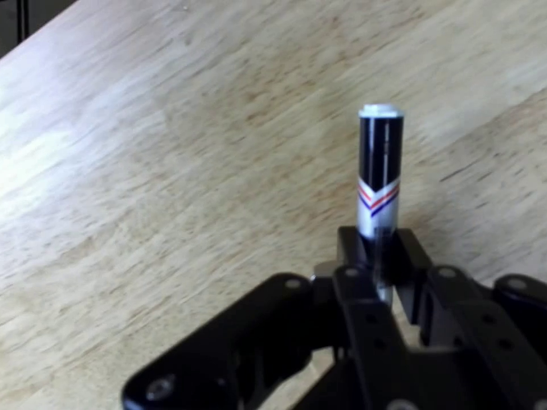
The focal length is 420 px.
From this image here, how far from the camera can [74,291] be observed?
216 millimetres

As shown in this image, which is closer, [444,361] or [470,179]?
[444,361]

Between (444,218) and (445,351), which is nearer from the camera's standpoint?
(445,351)

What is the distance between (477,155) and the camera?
7.00 inches

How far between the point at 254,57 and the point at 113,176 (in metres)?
0.086

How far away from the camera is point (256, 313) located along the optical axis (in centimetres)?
10.7

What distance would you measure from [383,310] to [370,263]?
61mm

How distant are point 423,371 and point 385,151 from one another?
0.079 metres

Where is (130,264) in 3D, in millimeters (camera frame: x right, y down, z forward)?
(-69, 29, 209)

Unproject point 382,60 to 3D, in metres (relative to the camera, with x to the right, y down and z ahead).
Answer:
(0.046, -0.062, 0.176)

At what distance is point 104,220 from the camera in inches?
8.13

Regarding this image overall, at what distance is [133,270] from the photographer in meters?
0.210

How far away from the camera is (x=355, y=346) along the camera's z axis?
8.8 cm

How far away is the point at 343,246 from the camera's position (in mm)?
148

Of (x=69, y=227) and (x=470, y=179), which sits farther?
(x=69, y=227)

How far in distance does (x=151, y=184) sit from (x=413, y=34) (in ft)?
0.440

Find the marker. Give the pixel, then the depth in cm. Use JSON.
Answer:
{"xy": [380, 154], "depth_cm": 14.5}

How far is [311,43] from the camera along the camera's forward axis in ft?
0.586
